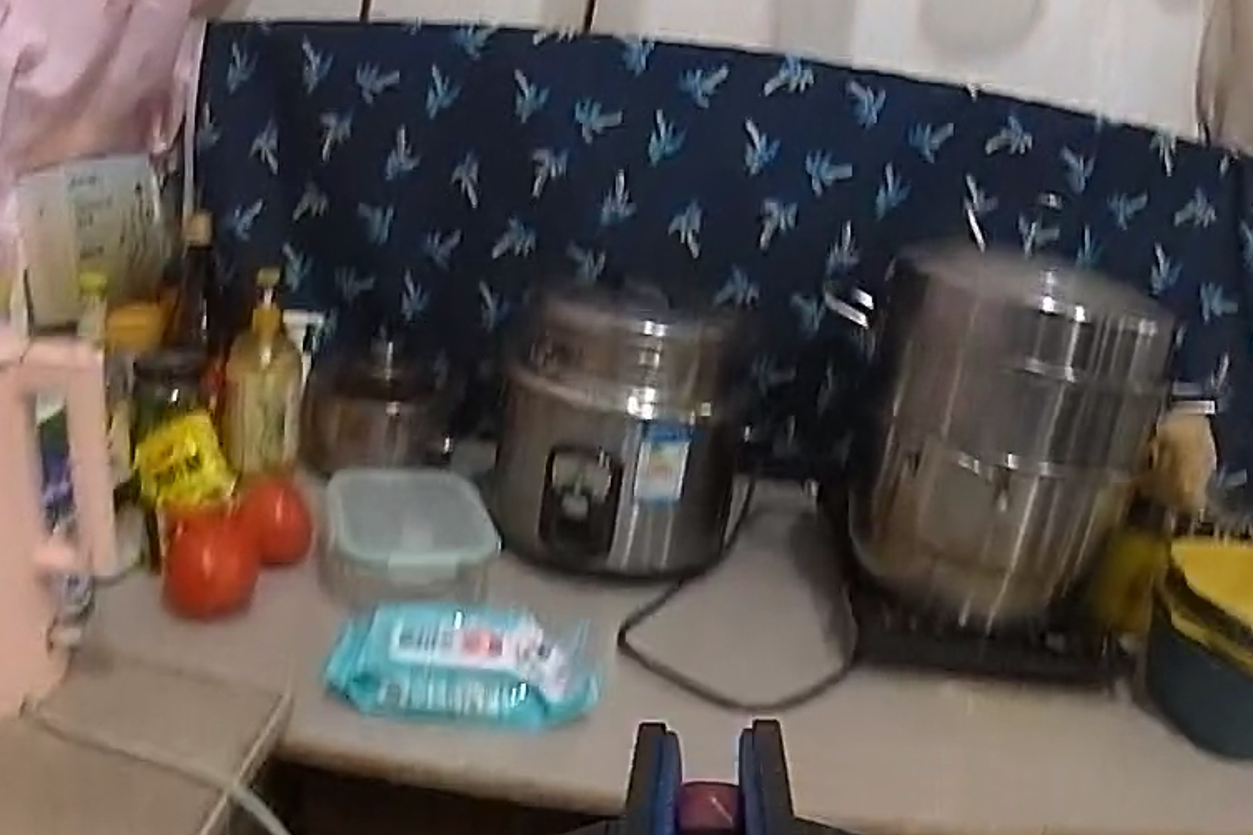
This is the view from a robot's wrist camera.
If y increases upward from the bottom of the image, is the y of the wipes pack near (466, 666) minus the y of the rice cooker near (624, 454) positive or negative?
negative
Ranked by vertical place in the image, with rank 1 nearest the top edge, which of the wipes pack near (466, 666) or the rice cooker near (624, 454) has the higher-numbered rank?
the wipes pack
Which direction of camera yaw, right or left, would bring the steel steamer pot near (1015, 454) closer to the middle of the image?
right
